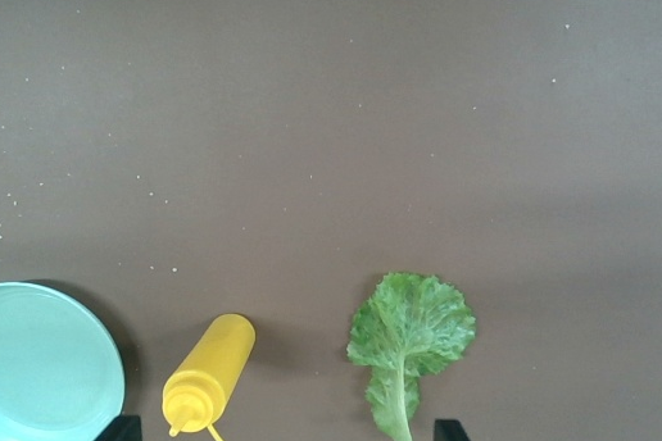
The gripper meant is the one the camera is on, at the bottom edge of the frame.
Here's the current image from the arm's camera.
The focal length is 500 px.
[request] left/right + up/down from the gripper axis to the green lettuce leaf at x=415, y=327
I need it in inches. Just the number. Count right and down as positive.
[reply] (3.9, 2.0)
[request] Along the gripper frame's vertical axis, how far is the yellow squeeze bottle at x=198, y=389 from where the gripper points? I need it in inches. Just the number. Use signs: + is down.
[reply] 2.4
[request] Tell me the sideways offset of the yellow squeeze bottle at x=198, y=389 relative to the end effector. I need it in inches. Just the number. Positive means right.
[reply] -3.1
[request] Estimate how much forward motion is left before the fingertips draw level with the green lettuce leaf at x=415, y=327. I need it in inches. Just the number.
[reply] 12.0
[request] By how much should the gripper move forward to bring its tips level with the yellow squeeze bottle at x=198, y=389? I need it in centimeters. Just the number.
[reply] 18.3
